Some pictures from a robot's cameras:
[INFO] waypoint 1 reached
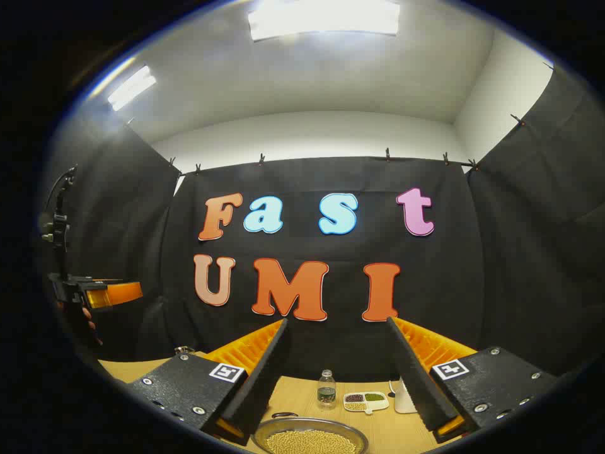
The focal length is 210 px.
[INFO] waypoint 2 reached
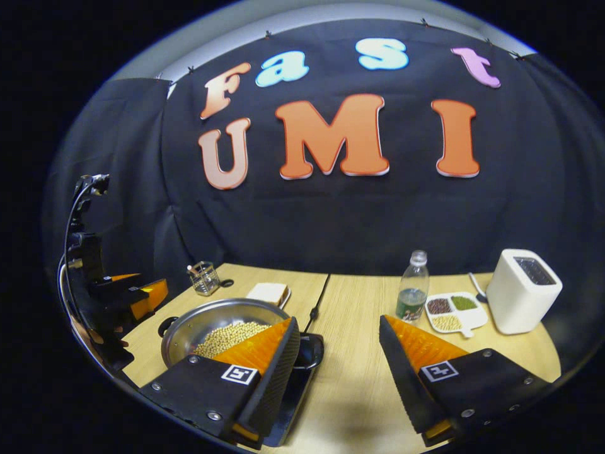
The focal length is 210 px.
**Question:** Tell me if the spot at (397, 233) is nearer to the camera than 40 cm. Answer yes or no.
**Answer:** no

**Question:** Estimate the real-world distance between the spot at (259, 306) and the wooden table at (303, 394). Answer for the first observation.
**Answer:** 50.4 cm

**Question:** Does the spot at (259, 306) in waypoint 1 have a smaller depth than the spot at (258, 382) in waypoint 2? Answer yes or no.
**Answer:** no

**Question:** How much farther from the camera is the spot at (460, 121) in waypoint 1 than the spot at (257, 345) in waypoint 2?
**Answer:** 145.3 cm

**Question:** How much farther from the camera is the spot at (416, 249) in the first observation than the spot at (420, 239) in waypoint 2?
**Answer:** 19.5 cm

